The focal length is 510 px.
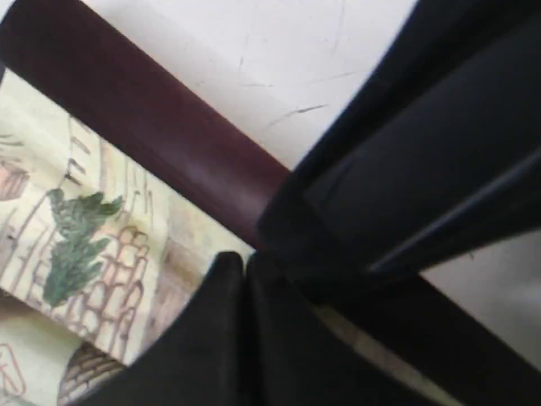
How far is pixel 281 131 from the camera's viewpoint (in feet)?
0.49

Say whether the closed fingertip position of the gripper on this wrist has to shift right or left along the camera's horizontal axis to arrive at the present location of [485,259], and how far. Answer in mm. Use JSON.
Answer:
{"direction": "right", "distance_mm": 62}

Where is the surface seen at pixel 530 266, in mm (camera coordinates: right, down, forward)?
(66, 16, 137)

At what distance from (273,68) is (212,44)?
0.02 m

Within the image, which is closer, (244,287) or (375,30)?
(244,287)

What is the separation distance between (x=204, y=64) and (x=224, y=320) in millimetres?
96

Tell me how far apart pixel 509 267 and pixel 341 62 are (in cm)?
7.5

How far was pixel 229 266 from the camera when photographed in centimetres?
11.1

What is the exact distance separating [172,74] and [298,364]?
0.11 meters

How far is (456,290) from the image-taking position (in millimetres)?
135

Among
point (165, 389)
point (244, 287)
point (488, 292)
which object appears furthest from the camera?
point (488, 292)

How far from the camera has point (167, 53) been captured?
0.525 feet

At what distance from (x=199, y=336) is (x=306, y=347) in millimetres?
17

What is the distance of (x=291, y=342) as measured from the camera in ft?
0.27

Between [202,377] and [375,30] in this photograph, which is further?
[375,30]

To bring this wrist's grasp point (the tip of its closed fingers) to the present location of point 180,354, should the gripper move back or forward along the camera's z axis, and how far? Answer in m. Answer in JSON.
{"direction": "back", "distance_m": 0.047}

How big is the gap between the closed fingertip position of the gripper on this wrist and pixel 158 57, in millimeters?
84

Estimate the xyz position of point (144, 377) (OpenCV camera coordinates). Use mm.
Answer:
(-17, 23, 68)

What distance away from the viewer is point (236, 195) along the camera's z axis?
0.14m

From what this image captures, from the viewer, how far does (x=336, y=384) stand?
68 mm

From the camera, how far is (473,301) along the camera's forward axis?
0.13 m

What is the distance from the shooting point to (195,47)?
16.0cm

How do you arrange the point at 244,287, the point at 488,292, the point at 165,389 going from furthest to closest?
the point at 488,292 > the point at 244,287 > the point at 165,389

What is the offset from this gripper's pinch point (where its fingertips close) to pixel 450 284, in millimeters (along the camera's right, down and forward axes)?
(52, -2, 13)

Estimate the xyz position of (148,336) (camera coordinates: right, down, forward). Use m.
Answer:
(-0.032, 0.036, 0.136)

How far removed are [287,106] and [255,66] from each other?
1.8cm
